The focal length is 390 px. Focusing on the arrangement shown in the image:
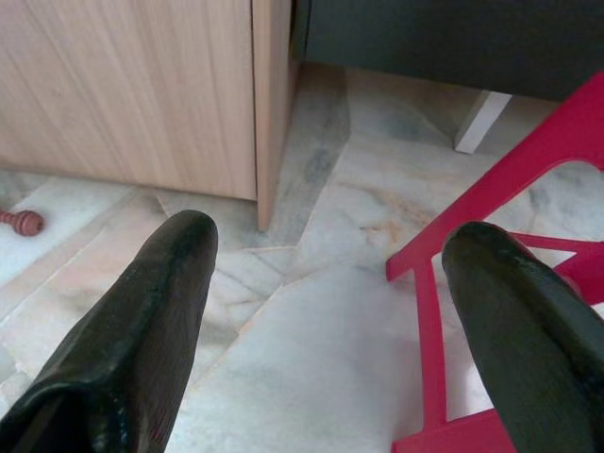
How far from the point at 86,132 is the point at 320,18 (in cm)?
33.6

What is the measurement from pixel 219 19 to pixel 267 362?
0.438m

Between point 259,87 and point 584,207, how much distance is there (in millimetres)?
733

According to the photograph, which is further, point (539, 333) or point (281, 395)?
point (281, 395)

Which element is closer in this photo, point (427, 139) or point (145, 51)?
point (145, 51)

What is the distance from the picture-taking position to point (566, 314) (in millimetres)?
63

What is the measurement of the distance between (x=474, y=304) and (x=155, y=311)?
69mm

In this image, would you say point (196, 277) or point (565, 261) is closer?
point (196, 277)

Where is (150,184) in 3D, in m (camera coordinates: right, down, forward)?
(-0.234, -0.061, 0.583)

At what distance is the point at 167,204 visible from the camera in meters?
0.668

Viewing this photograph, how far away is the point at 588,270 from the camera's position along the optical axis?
0.601 m

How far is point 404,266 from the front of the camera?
586 millimetres

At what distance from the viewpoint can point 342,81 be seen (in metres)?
0.889

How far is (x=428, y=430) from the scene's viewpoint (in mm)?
426

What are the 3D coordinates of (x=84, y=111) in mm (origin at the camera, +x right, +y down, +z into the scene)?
(-263, -135, 456)

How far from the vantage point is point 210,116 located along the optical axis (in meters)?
0.437

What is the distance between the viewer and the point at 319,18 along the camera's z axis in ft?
1.625
